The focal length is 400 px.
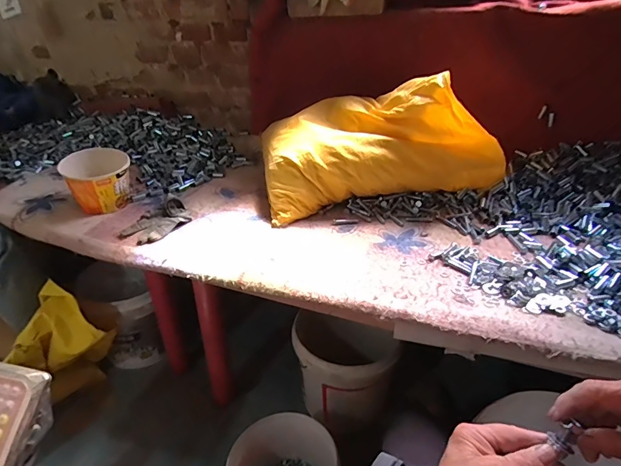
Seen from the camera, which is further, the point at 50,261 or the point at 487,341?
the point at 50,261

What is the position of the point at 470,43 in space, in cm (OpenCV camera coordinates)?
(36.4, -42.9, 89.3)

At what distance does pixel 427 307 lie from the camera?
0.620 meters

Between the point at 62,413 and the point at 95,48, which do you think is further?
the point at 95,48

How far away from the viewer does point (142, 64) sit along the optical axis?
4.342 feet

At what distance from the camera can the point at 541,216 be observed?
2.823 ft

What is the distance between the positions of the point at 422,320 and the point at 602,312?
0.270m

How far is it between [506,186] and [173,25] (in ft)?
3.489

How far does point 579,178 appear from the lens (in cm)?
90.9

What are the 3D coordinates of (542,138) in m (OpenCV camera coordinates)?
(0.591, -0.240, 0.998)

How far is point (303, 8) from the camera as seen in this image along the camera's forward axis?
97.4cm

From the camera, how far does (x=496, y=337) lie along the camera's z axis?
1.885 feet

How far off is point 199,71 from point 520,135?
965mm

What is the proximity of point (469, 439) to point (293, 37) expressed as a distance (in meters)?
1.001

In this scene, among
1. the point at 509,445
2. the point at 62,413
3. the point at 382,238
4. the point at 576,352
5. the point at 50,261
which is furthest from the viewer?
the point at 50,261

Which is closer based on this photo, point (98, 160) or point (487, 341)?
point (487, 341)

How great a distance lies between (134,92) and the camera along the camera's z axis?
54.12 inches

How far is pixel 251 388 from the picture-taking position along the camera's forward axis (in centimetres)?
107.8

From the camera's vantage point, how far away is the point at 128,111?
1.354 metres

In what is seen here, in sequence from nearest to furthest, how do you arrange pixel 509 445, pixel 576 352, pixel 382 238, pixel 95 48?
1. pixel 509 445
2. pixel 576 352
3. pixel 382 238
4. pixel 95 48

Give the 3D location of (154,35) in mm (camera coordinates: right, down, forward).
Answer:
(-490, -624, 1257)

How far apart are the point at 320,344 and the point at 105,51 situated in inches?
47.60

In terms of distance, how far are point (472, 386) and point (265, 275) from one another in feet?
1.858
